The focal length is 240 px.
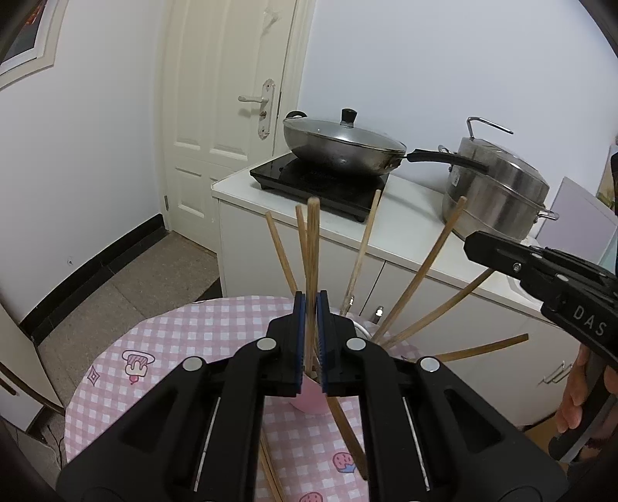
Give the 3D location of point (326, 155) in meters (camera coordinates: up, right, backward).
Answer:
(0.175, 0.034, -0.480)

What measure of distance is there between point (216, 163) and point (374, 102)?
795mm

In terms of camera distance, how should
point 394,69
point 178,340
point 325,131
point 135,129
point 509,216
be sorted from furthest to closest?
point 135,129 → point 394,69 → point 325,131 → point 509,216 → point 178,340

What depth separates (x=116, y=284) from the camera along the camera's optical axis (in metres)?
1.047

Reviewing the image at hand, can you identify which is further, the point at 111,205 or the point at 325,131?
the point at 111,205

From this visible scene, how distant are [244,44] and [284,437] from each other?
1191 millimetres

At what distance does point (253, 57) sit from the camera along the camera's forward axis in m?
0.750

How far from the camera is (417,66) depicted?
1.880 ft

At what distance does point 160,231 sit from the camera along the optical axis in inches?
59.35

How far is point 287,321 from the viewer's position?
0.096 metres

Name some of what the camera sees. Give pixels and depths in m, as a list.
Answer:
- pink cup (307, 400): 0.199 m
- desk (162, 348): 0.255 m

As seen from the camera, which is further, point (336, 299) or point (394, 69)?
point (394, 69)

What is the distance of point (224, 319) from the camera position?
31.7 centimetres

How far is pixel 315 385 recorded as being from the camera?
0.563 ft

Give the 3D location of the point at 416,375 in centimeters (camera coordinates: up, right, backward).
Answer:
(-4.4, 3.4, -6.2)

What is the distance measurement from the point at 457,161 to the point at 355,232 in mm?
249

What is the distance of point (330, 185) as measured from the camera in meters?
0.502

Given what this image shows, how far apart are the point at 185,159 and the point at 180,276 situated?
0.671m
